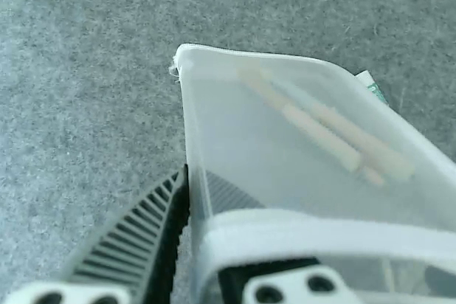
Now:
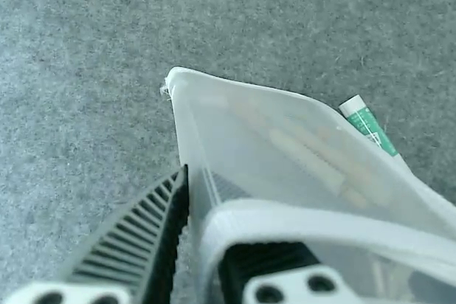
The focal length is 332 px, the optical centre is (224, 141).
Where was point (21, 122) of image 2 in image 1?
[17, 111]
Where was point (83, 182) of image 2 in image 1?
[84, 171]
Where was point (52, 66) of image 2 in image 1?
[45, 51]
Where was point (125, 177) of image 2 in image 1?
[128, 164]
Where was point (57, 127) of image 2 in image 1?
[55, 115]
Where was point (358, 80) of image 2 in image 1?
[371, 50]
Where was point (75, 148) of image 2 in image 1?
[74, 137]
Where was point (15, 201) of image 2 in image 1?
[17, 194]
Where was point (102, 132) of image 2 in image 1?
[101, 118]
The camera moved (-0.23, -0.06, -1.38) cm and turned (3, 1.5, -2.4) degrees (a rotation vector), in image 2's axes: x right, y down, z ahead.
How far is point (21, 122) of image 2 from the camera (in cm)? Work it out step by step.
In image 1: (17, 111)
Lens distortion: small
Corrected for the turn = (17, 111) rotated by (-3, -1.5, 2.4) degrees = (7, 119)
Disparity in x = 7 - 21 = -14 px
Pixels from centre = 7 - 224 = -217 px
Depth = (focal length × move right - pixels from centre × move ahead) / disparity = (332 × (-0.23) - (-217) × (-1.38)) / (-14) = (-76.36 - 299.46) / (-14) = -375.82 / (-14) = 26.8 cm
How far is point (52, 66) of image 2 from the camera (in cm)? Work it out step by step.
In image 1: (45, 51)
Lens distortion: small
Corrected for the turn = (45, 51) rotated by (-3, -1.5, 2.4) degrees = (40, 61)
Disparity in x = 40 - 52 = -12 px
Pixels from centre = 40 - 224 = -184 px
Depth = (focal length × move right - pixels from centre × move ahead) / disparity = (332 × (-0.23) - (-184) × (-1.38)) / (-12) = (-76.36 - 253.92) / (-12) = -330.28 / (-12) = 27.5 cm
